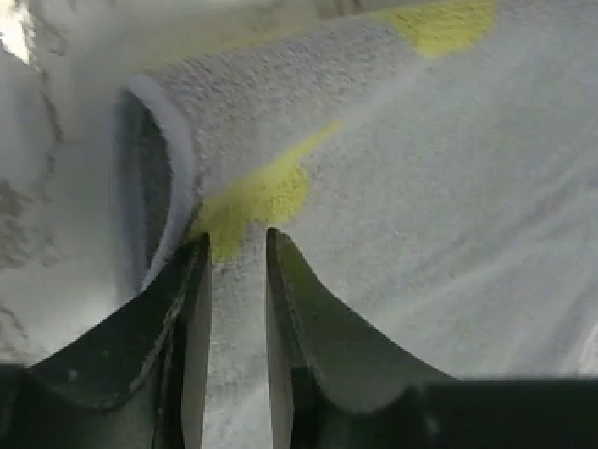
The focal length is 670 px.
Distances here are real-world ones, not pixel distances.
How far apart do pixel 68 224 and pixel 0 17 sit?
4.4cm

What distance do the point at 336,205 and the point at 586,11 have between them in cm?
10.2

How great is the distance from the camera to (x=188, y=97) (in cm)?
12.5

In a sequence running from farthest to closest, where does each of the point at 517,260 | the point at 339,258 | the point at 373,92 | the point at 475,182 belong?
the point at 517,260, the point at 475,182, the point at 339,258, the point at 373,92

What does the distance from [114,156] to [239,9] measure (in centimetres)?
4.0

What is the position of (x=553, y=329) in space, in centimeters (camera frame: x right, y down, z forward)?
(11.4, 4.7, 31.5)

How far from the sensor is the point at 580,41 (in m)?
0.212

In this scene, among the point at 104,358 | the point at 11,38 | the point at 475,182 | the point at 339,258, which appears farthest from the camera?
the point at 475,182

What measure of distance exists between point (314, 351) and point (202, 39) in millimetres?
75

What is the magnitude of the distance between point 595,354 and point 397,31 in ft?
1.006

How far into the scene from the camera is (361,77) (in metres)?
0.154

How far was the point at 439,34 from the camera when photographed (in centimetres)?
16.6

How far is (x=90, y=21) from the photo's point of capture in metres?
0.116

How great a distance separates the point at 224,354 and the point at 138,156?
0.064 meters

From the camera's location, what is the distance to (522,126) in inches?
8.70

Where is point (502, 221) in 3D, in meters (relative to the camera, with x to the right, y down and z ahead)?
(0.071, -0.002, 0.240)

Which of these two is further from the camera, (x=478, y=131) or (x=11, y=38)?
(x=478, y=131)

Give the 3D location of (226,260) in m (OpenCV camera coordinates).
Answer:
(-0.017, 0.008, 0.156)

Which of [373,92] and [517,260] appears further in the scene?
[517,260]

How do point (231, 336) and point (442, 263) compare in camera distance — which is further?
point (442, 263)

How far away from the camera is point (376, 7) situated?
0.162m

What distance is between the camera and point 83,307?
0.144 meters

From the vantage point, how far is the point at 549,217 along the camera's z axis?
263 millimetres
